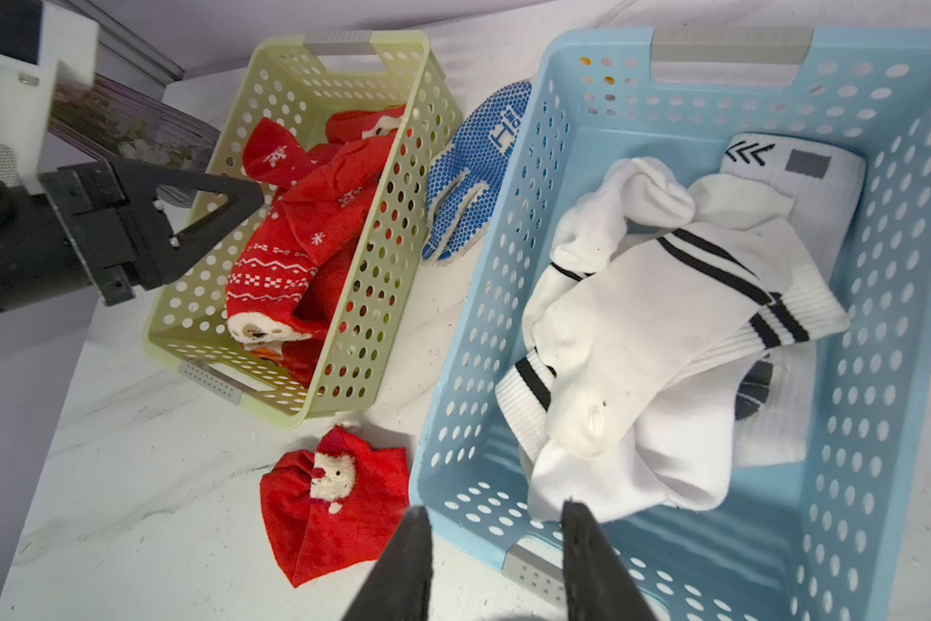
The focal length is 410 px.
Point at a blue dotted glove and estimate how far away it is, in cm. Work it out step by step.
Position in the image: (464, 180)
Endpoints: (438, 263), (492, 94)
Size in the image = √((492 - 438)² + (263 - 94)²) = 177 px
Real size ≈ 15.0 cm
Depth = focal length · real size / size in the image = 410 · 15.0 / 177 = 34.7 cm
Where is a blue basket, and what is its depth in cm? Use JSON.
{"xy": [767, 574], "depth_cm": 23.3}
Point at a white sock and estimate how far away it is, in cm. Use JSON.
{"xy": [816, 172], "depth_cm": 25.5}
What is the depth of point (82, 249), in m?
0.208
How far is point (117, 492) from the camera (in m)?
0.449
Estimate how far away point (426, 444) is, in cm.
23.7
